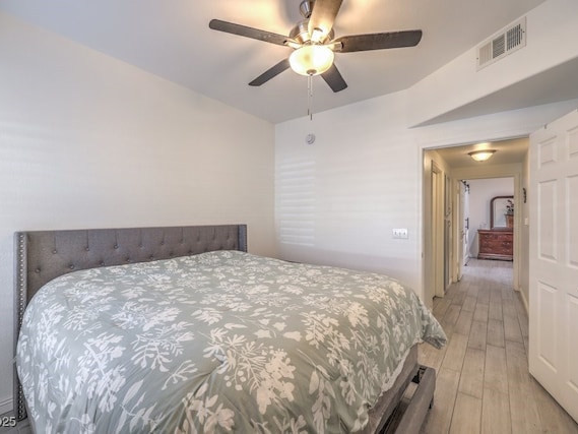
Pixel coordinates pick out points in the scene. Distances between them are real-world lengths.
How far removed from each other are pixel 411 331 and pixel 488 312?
285 cm

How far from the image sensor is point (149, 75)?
2.51 metres

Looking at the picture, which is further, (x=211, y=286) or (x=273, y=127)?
(x=273, y=127)

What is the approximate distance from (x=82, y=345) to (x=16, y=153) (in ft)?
5.47

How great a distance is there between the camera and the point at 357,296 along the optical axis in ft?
4.91

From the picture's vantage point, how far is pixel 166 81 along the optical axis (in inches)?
104

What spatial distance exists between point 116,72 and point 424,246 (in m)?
3.45

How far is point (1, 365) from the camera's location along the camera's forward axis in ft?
5.85

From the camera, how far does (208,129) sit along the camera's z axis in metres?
3.05

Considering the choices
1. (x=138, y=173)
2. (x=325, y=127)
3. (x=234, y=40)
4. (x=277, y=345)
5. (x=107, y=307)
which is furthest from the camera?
(x=325, y=127)

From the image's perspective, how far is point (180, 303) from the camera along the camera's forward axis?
136 centimetres

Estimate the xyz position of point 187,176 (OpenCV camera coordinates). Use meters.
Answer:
(-1.07, -0.43, 2.84)

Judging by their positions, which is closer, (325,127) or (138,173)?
(138,173)

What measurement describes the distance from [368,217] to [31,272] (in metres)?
3.03

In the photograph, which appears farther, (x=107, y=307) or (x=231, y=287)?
(x=231, y=287)

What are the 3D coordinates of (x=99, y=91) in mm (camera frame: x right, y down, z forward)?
(-1571, -1032, 2213)

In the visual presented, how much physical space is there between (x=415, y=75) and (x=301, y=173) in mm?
1694

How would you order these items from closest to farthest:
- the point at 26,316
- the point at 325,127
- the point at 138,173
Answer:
the point at 26,316
the point at 138,173
the point at 325,127

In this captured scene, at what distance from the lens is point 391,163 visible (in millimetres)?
3053

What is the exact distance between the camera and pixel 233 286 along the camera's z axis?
1737mm

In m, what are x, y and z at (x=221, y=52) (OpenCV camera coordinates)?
(-0.55, -1.34, 2.20)

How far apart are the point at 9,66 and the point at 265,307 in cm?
237

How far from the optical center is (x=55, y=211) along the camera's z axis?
199 centimetres
